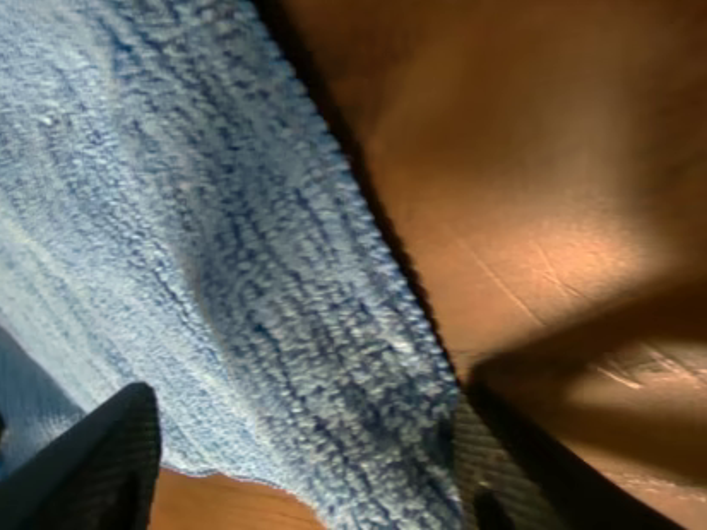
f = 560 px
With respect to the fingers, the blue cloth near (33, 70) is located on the left.
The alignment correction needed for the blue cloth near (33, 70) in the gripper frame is 5.6 cm to the left and 5.2 cm up.
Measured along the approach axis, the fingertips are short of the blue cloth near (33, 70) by 4.4 cm.
